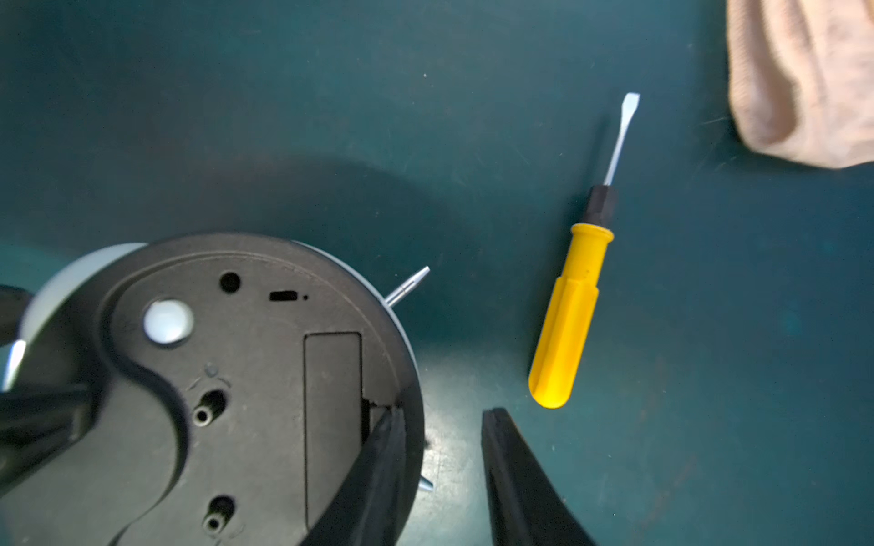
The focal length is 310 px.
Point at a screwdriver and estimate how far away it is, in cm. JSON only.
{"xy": [562, 334], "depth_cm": 13.9}
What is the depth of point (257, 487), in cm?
9.2
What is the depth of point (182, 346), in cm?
9.2
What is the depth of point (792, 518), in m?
0.17
